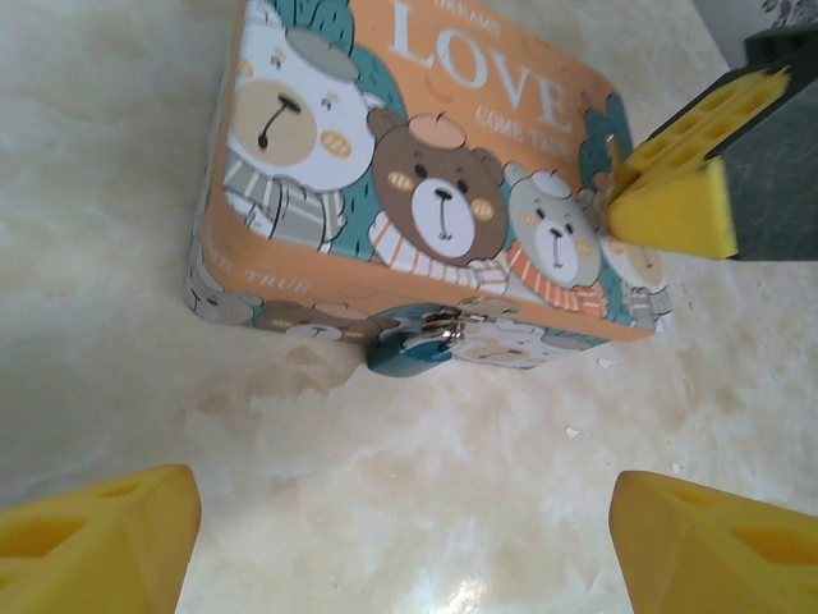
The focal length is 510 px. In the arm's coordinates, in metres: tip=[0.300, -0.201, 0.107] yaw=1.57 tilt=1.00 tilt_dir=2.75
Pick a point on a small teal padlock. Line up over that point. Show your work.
Small teal padlock: at (412, 348)
Spot straight below the gripper: (259, 514)
Error right in the picture ≈ 0.040 m
Error up in the picture ≈ 0.057 m
Picture right, in the arm's axes = (cos(yaw), sin(yaw)) = (cos(1.57), sin(1.57)) = (0.001, 1.000)
Picture up, in the arm's axes = (-sin(yaw), cos(yaw)) = (-1.000, 0.001)
Move = error right × picture right + error up × picture up = 0.040 × (0.001, 1.000) + 0.057 × (-1.000, 0.001) = (-0.057, 0.040) m
New position = tip + move = (0.300, -0.201) + (-0.057, 0.040) = (0.243, -0.161) m
Length of the move = √((-0.057)² + 0.040²) = 0.070 m
Lined up before the move (within 0.02 m)? 0.070 ≥ 0.02, so no
